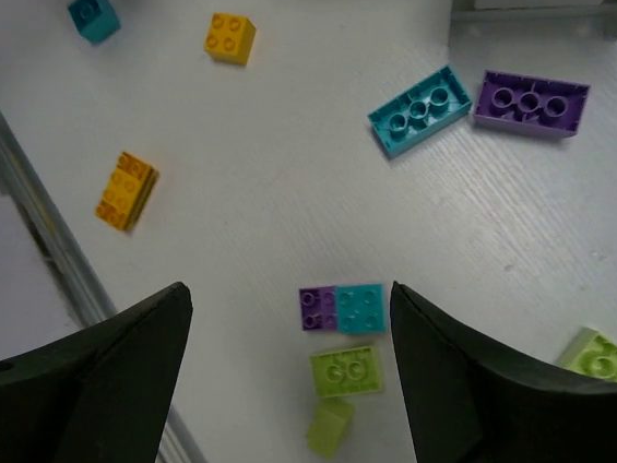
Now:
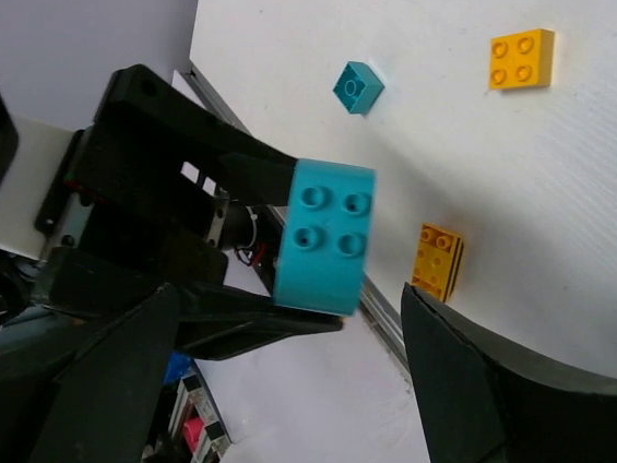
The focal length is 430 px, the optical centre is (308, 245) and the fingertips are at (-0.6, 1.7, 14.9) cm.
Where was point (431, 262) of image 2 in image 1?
[122, 185]
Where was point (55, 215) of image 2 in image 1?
out of view
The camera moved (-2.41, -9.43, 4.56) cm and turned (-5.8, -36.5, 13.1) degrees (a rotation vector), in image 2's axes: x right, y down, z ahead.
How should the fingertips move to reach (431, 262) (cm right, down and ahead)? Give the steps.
Match in image 1: (122, 185)
Lens distortion: small
With the camera's turn undone = (122, 185) rotated by (5.8, 36.5, -13.1) degrees = (392, 155)
Shift in y = 155 - 262 = -107 px
Pixels from centre = 155 - 245 = -90 px
Depth = (focal length * move down - pixels from centre * move ahead) / shift = (430 * (-9.43) - (-90) * 4.56) / (-107) = (-4054.9 - (-410.4)) / (-107) = -3644.5 / (-107) = 34.1 cm
Right of the camera = (x - centre x) * depth / focal length = (431 - 308) * 34.1 / 430 = 9.8 cm
Down from the camera = (y - centre y) * depth / focal length = (262 - 245) * 34.1 / 430 = 1.3 cm
From the fingertips = (right, down, depth) - fingertips = (9.8, 1.3, 34.1) - (-0.6, 1.7, 14.9) = (10.4, -0.4, 19.2) cm
Would closing now pinch that exact spot? no
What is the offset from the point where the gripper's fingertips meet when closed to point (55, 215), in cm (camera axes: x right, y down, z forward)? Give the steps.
Match in image 1: out of view, so can't triangulate
Depth by eye ~ 17.6 cm
Right of the camera = (x - centre x) * depth / focal length = (55 - 308) * 17.6 / 430 = -10.4 cm
Down from the camera = (y - centre y) * depth / focal length = (215 - 245) * 17.6 / 430 = -1.2 cm
From the fingertips = (right, down, depth) - fingertips = (-10.4, -1.2, 17.6) - (-0.6, 1.7, 14.9) = (-9.8, -2.9, 2.7) cm
Would closing now pinch that exact spot? no
